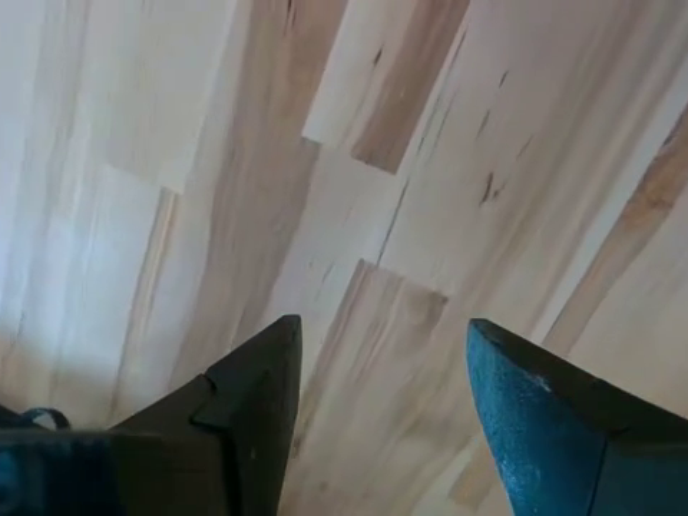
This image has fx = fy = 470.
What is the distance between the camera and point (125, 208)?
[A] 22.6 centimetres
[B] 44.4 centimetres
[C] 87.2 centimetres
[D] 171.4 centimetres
A
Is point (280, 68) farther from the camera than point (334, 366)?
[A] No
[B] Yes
A
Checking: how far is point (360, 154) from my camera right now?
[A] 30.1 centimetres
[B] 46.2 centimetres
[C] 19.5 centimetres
C
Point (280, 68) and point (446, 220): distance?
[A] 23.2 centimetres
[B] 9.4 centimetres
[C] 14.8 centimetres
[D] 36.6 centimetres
B
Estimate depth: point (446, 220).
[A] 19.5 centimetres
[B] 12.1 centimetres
A
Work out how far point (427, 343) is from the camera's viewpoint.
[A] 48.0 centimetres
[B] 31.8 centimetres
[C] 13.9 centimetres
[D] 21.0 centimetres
D
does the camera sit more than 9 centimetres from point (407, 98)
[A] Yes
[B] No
A
